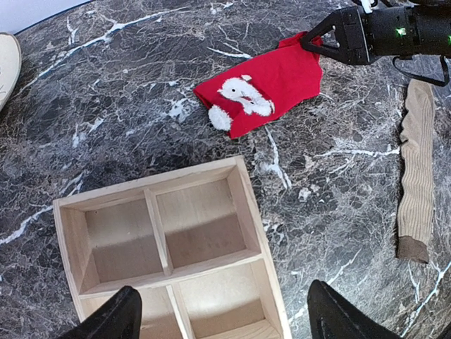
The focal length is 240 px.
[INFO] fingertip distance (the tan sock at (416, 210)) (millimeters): 318
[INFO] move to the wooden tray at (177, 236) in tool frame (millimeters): left by 41, down by 60, forward by 112
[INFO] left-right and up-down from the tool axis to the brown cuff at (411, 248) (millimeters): right by 246, down by 103
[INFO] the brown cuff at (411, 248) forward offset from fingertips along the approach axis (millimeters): 111
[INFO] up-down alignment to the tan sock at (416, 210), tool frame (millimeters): down by 70
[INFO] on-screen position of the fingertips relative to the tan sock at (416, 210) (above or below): below
